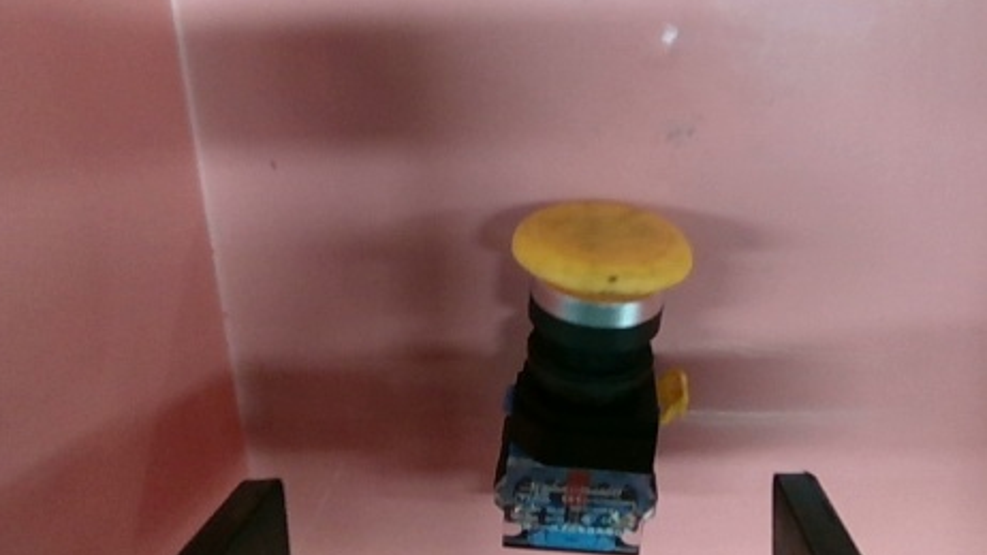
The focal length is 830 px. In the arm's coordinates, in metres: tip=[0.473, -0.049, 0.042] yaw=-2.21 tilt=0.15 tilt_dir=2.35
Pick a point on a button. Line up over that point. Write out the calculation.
Button: pixel (592, 372)
Going straight down, the gripper lands at: (538, 437)
Gap right in the image ≈ 0.012 m
Gap up in the image ≈ 0.015 m
Image right, in the arm's axes = (cos(yaw), sin(yaw)) = (cos(-2.21), sin(-2.21)) = (-0.597, -0.803)
Image up, in the arm's axes = (-sin(yaw), cos(yaw)) = (0.803, -0.597)
Move = gap right × image right + gap up × image up = 0.012 × (-0.597, -0.803) + 0.015 × (0.803, -0.597) = (0.005, -0.019) m
Target = tip + move = (0.473, -0.049) + (0.005, -0.019) = (0.478, -0.068) m
Length of the move = √(0.005² + (-0.019)²) = 0.01965 m
Already lined up (within 0.02 m)? 0.01965 < 0.02, so yes
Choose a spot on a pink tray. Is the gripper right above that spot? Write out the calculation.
Pink tray: pixel (71, 216)
Going straight down, the gripper lands at: (538, 437)
Gap right in the image ≈ -0.088 m
Gap up in the image ≈ 0.056 m
Image right, in the arm's axes = (cos(yaw), sin(yaw)) = (cos(-2.21), sin(-2.21)) = (-0.597, -0.803)
Image up, in the arm's axes = (-sin(yaw), cos(yaw)) = (0.803, -0.597)
Move = gap right × image right + gap up × image up = -0.088 × (-0.597, -0.803) + 0.056 × (0.803, -0.597) = (0.098, 0.037) m
Target = tip + move = (0.473, -0.049) + (0.098, 0.037) = (0.571, -0.012) m
Length of the move = √(0.098² + 0.037²) = 0.105 m
Lined up (within 0.02 m)? 0.105 ≥ 0.02, so no
